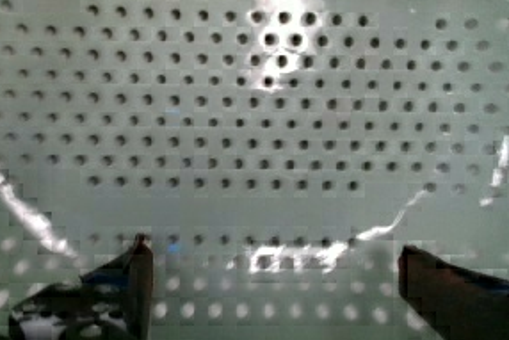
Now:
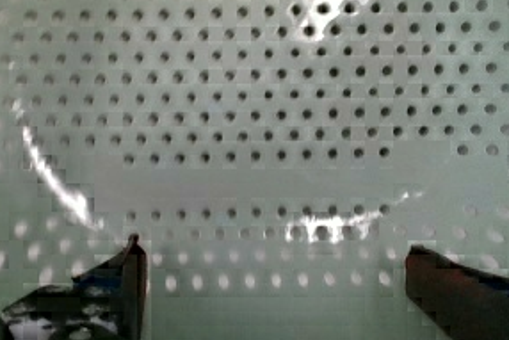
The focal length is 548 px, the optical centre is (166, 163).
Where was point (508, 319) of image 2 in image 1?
on the gripper
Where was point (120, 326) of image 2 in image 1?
on the gripper
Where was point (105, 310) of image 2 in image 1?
on the gripper
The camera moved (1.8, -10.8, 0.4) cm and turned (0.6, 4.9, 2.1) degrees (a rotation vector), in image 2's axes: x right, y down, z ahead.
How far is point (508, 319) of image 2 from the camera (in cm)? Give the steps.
In image 1: it moves with the camera, so can't triangulate
Depth ≈ 12.2 cm
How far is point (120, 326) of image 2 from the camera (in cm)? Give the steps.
In image 1: it moves with the camera, so can't triangulate
Depth ≈ 11.2 cm
